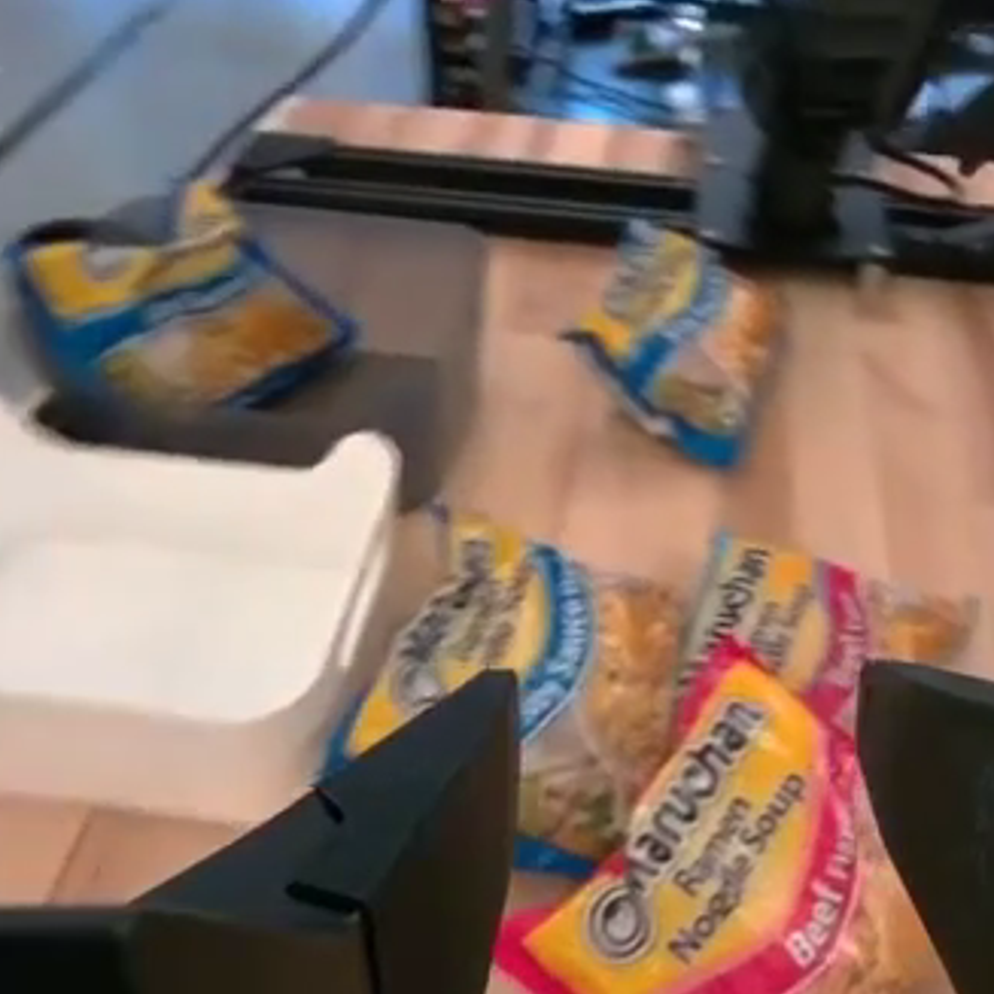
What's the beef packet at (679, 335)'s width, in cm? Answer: 9.7 cm
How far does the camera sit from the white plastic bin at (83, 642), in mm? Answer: 403 mm
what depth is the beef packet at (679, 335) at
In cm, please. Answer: 51.3 cm
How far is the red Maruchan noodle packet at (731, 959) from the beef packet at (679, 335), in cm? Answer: 32.6 cm
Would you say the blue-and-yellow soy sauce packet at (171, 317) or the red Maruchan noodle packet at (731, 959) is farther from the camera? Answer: the blue-and-yellow soy sauce packet
